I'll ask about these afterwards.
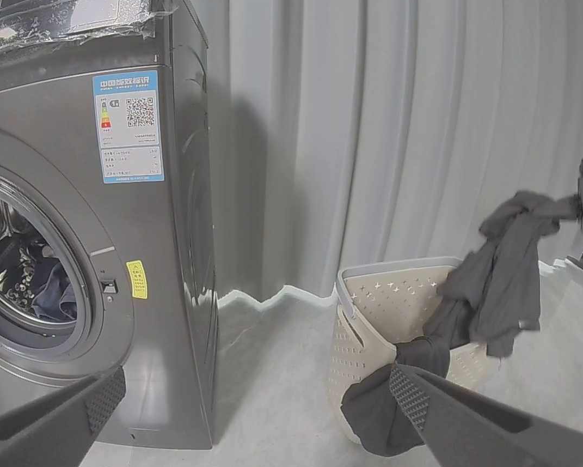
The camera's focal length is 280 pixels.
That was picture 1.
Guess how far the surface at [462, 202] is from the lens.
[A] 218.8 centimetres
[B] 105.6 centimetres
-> [B]
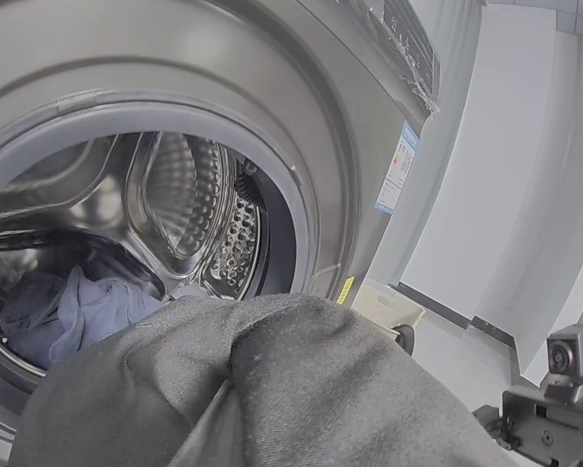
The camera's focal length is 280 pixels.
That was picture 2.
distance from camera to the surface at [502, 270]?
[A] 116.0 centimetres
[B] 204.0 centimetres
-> [B]
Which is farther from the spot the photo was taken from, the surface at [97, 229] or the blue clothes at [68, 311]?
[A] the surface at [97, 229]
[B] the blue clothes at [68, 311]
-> [A]
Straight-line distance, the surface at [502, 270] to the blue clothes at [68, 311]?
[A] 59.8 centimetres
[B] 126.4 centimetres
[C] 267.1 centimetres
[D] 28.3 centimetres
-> [C]
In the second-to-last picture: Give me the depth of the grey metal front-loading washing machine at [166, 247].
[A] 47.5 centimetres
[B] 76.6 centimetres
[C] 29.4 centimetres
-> [C]
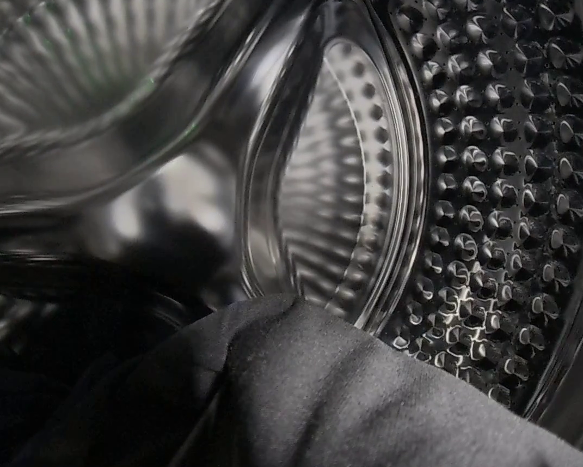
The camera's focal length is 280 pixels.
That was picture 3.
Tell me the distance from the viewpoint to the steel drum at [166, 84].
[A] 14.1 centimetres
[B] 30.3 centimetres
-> [A]
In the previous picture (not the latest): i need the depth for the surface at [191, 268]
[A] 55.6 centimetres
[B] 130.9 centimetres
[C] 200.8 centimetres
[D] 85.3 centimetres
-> [A]
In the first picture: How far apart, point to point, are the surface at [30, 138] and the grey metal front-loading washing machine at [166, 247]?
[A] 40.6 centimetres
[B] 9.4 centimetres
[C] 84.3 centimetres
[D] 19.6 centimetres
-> [D]
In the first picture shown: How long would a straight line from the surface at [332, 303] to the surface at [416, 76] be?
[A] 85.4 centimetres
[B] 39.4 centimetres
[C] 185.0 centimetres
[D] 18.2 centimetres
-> [A]
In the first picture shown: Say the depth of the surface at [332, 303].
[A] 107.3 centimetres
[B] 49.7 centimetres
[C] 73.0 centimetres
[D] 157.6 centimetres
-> [A]
